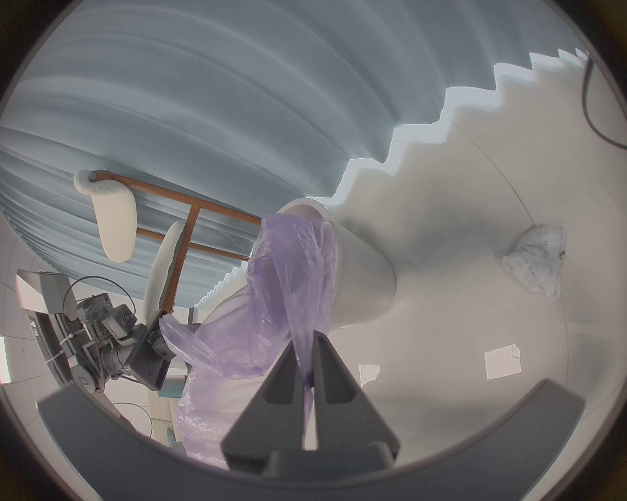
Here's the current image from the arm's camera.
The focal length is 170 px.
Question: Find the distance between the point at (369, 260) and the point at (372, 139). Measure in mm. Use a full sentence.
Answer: Measured point to point, the point at (369, 260) and the point at (372, 139) are 313 mm apart.

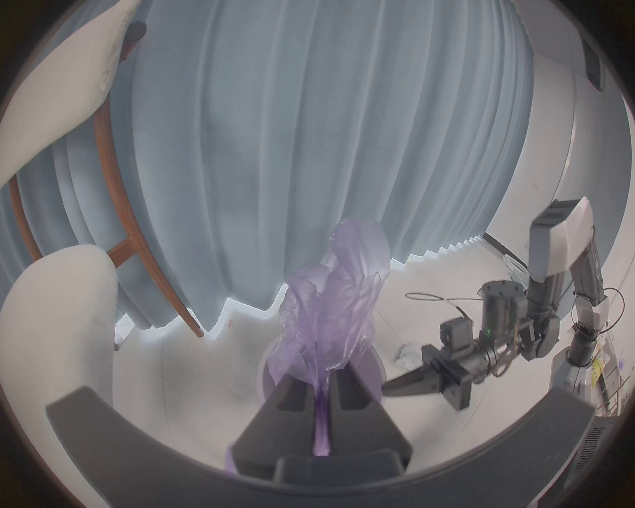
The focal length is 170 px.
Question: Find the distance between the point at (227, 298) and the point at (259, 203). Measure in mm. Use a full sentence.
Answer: Measured point to point, the point at (227, 298) and the point at (259, 203) are 394 mm apart.

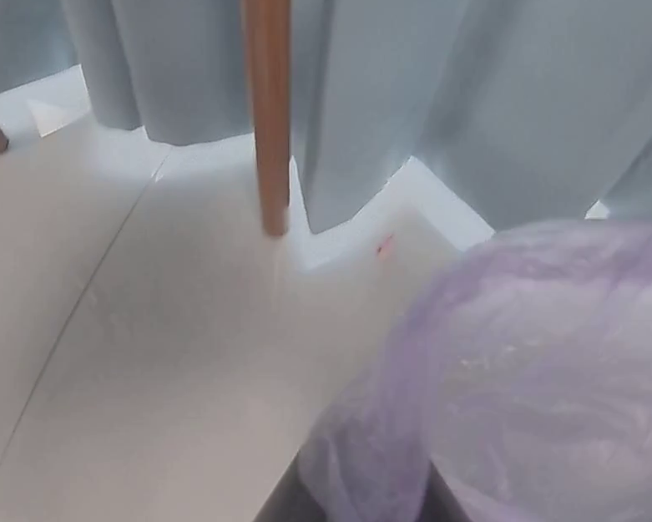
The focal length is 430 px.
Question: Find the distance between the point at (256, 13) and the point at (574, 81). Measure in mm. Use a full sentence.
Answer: Measured point to point, the point at (256, 13) and the point at (574, 81) are 215 mm apart.

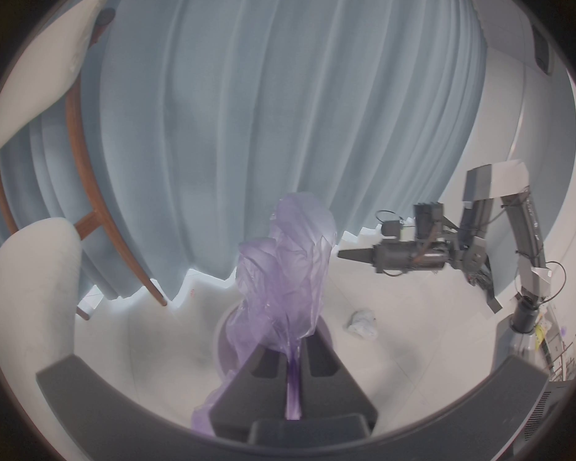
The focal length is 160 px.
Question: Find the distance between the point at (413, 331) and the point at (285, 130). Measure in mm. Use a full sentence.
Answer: Measured point to point, the point at (413, 331) and the point at (285, 130) are 892 mm apart.

